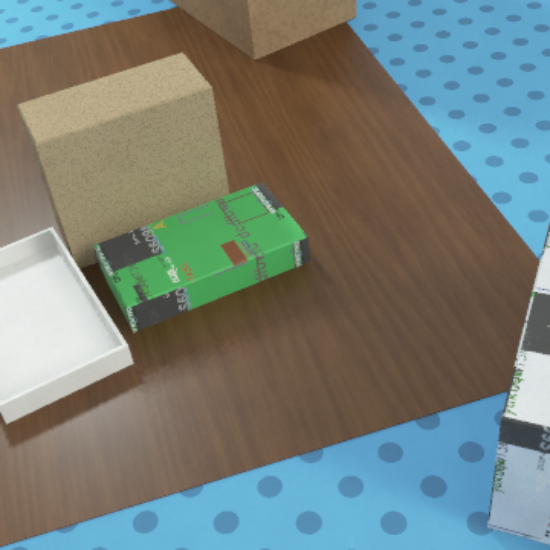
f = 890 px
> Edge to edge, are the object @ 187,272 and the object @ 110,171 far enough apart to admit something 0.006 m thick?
no
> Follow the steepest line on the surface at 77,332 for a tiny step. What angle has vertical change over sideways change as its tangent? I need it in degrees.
0
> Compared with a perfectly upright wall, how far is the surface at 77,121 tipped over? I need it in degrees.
88
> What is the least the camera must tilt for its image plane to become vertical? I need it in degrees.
43
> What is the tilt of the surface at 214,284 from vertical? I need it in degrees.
0
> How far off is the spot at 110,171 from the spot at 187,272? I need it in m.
0.058
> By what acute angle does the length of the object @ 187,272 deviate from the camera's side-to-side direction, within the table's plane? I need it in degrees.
26
